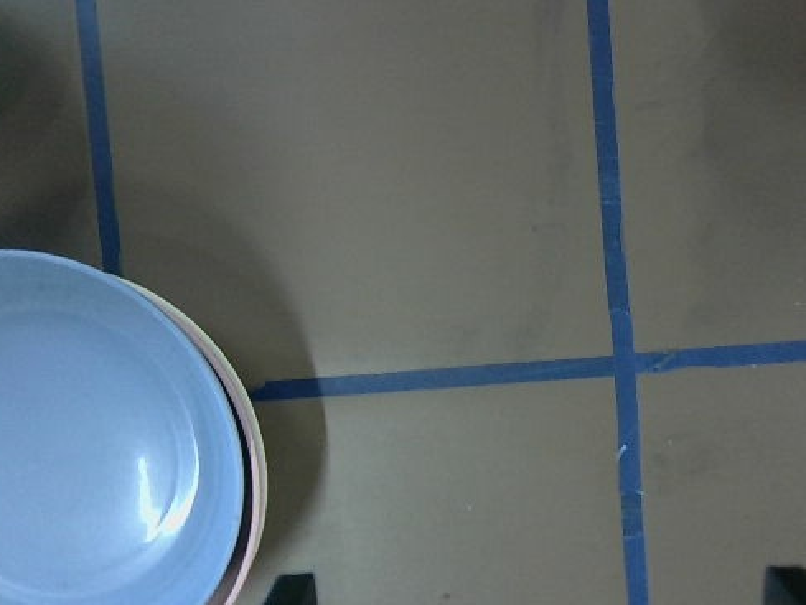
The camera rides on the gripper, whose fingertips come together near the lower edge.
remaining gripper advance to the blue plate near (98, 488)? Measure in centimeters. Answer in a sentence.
Counting only the direction the gripper points, the blue plate near (98, 488) is ahead of the jaw tips by 21 centimeters.
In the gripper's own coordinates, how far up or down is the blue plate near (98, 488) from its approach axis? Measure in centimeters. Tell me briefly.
Go 5 centimeters down.
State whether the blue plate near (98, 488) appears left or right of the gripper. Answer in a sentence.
In the photo, the blue plate near (98, 488) is found to the left of the gripper.
